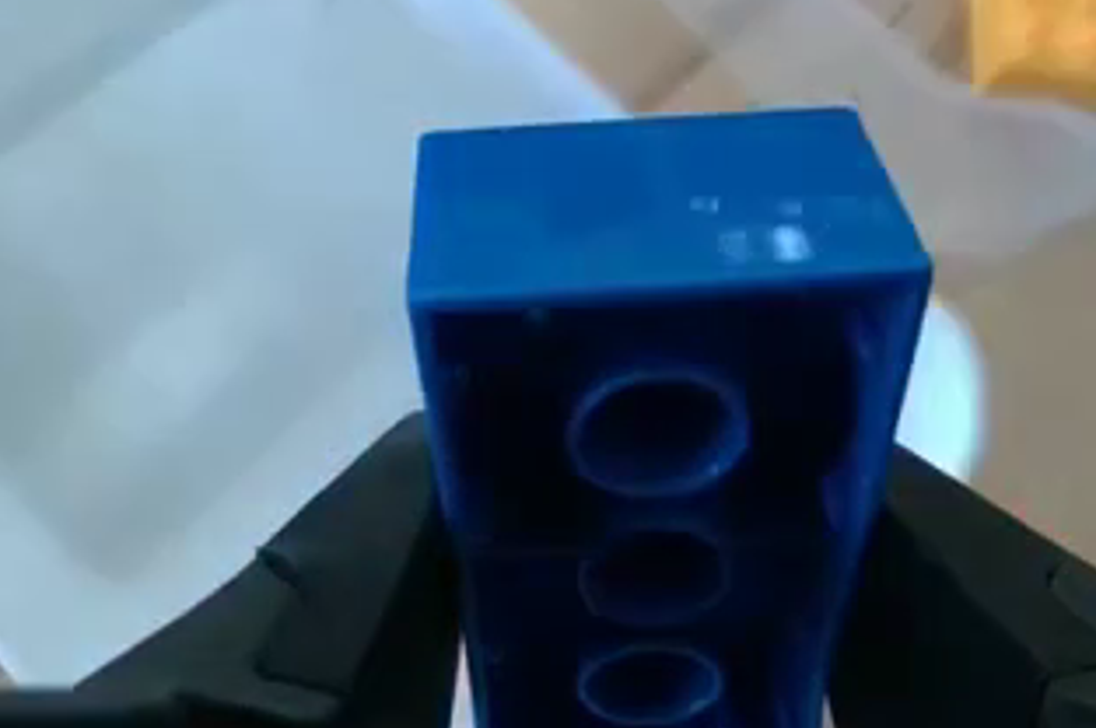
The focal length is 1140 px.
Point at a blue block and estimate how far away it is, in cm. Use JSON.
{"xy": [667, 288], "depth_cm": 6.8}
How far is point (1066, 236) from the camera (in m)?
0.28
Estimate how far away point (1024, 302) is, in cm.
27.3
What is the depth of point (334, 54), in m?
0.28
